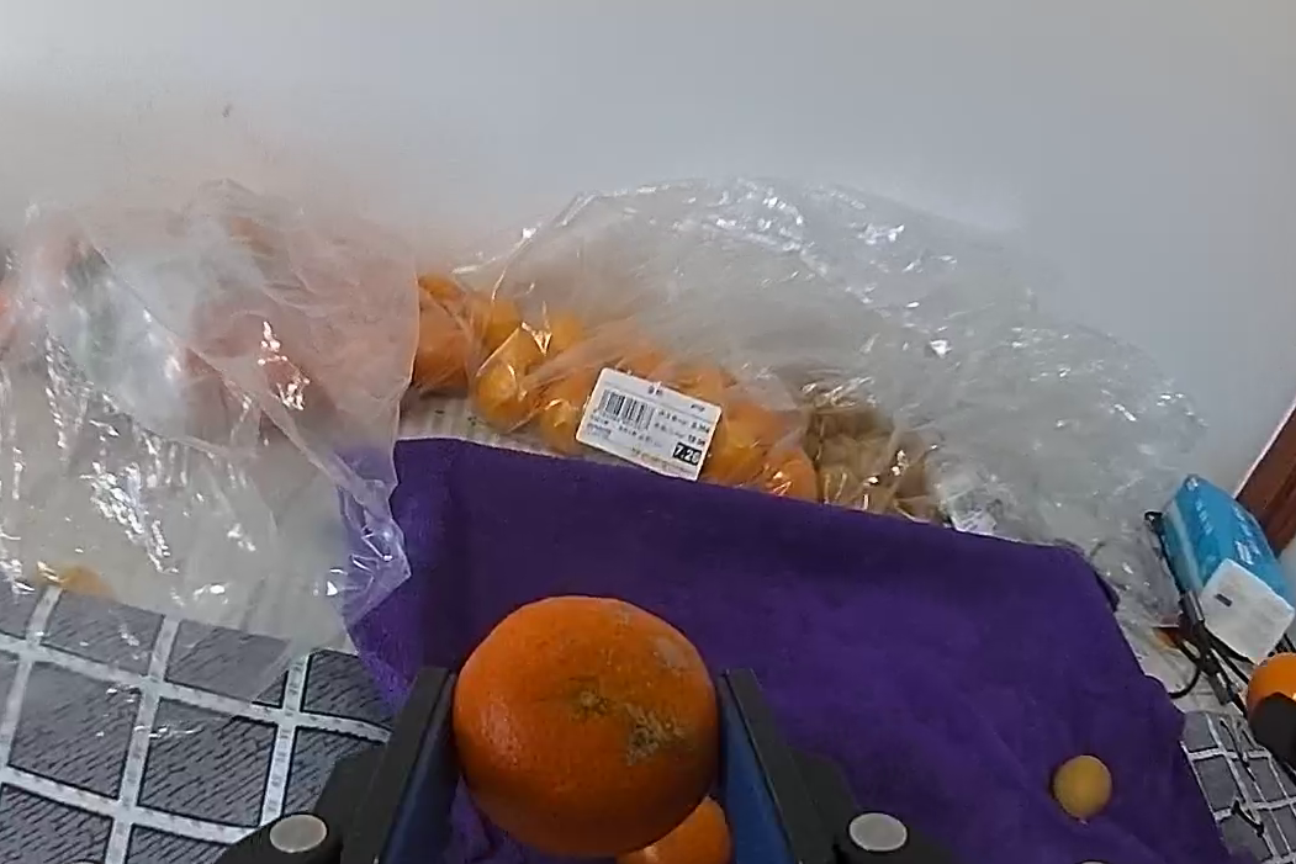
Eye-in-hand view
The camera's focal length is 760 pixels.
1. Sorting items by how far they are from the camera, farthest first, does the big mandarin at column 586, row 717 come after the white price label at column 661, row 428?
yes
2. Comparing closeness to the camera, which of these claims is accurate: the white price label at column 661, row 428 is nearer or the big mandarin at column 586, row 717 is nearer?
the big mandarin is nearer
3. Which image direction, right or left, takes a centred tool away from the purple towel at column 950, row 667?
left
